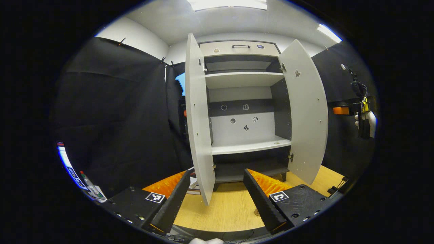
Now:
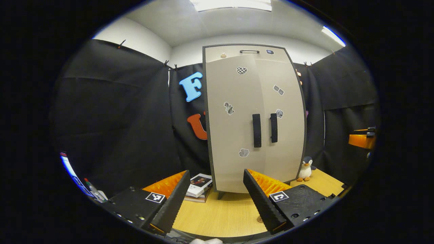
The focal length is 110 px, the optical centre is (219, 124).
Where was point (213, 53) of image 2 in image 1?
[207, 49]
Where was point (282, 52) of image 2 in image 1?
[272, 46]
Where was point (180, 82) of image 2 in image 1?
[176, 78]
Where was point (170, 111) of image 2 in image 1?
[166, 106]
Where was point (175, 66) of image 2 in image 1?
[172, 63]
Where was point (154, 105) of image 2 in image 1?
[151, 99]
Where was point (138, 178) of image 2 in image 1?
[135, 172]
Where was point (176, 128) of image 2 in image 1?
[172, 123]
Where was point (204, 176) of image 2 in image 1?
hidden
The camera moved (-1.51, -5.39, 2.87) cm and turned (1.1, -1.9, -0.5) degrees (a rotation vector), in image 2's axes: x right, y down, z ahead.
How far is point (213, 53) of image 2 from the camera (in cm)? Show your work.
In image 1: (207, 49)
Lens distortion: too large to triangulate
Depth ≈ 46.8 cm
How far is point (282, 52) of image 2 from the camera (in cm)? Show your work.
In image 1: (272, 46)
Lens distortion: too large to triangulate
Depth ≈ 42.1 cm
